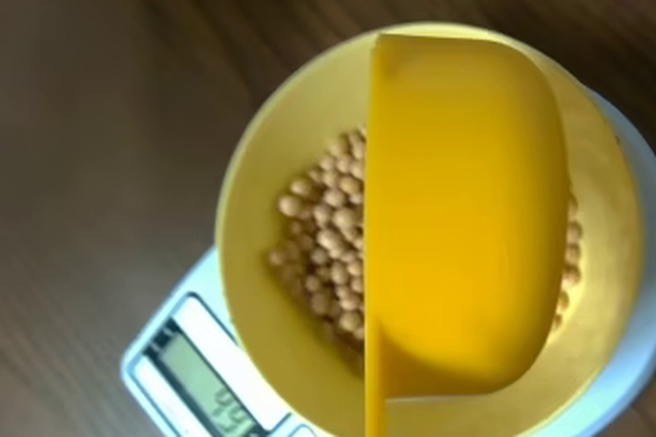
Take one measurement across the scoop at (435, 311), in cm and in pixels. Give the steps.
Actual size ≈ 2.9 cm
Edge pixels: (367, 308), (551, 318)
Size in pixels = √((551 − 367)² + (318 − 308)²) = 184 px
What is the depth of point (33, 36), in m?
0.302
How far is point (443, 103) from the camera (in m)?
0.089
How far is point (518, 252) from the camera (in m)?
0.088
